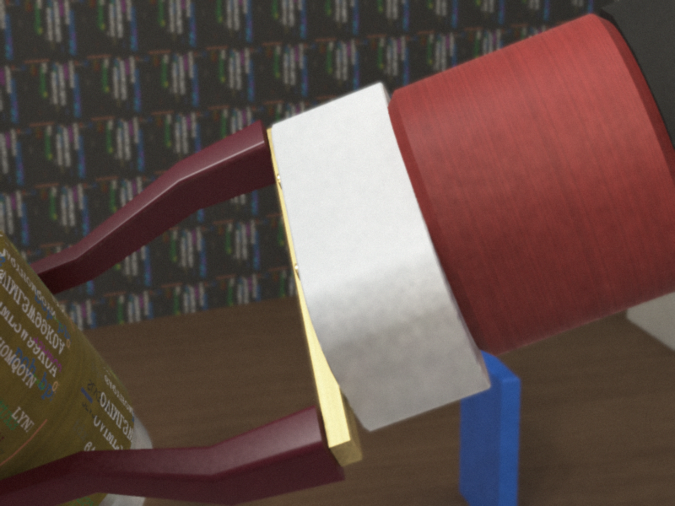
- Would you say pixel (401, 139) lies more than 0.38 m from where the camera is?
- No.
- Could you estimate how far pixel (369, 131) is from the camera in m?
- 0.32 m.
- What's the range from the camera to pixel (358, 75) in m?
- 3.71 m.
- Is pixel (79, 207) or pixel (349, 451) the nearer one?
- Pixel (349, 451).
